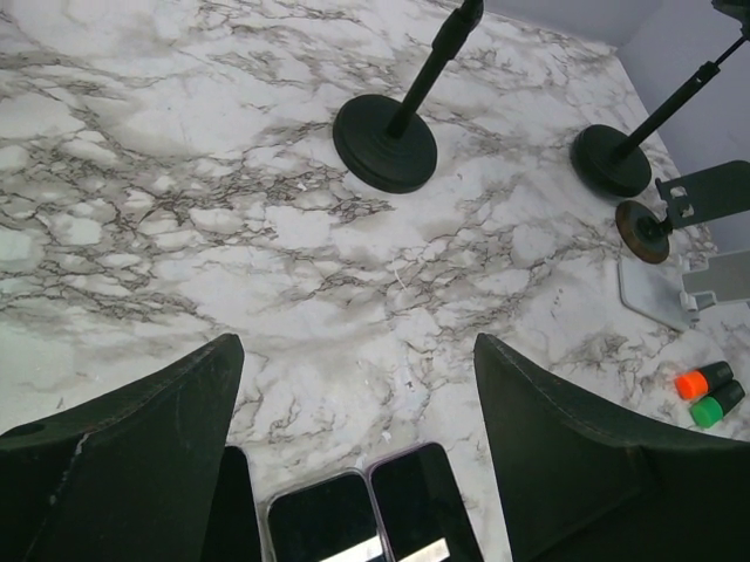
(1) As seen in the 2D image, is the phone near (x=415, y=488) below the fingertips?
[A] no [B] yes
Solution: B
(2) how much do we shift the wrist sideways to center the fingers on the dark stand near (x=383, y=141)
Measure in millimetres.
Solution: 12 mm to the right
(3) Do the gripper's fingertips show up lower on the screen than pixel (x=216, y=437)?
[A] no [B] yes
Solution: A
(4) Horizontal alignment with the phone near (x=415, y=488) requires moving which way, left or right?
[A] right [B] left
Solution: A
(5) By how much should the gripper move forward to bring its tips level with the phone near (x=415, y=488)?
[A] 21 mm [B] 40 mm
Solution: A
